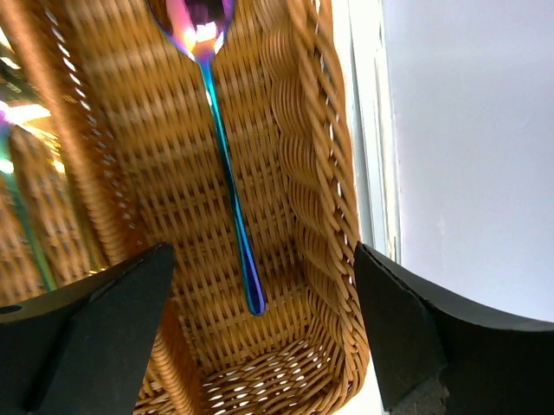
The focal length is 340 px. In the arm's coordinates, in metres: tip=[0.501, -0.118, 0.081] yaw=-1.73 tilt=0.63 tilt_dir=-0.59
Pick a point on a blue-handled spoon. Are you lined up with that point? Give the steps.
Blue-handled spoon: pixel (227, 173)
Spot straight below the gripper: (241, 214)
Gap right in the picture ~ -0.007 m
Gap up in the picture ~ 0.024 m
Picture right, in the arm's axes = (cos(yaw), sin(yaw)) = (cos(-1.73), sin(-1.73)) = (-0.159, -0.987)
Picture up, in the arm's axes = (-sin(yaw), cos(yaw)) = (0.987, -0.159)
Move = gap right * picture right + gap up * picture up = -0.007 * (-0.159, -0.987) + 0.024 * (0.987, -0.159) = (0.025, 0.003) m
New position = tip + move = (0.501, -0.118) + (0.025, 0.003) = (0.526, -0.115) m
Distance to move = sqrt(0.025**2 + 0.003**2) = 0.025 m
Lined up (within 0.02 m)? 0.025 >= 0.02, so no
